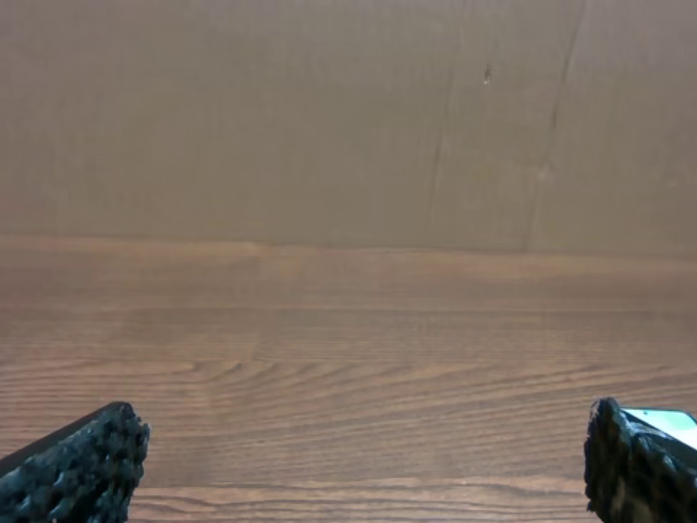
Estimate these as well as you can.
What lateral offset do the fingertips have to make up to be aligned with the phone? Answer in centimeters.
24.3 centimeters right.
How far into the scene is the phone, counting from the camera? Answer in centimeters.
~36.2 centimeters.
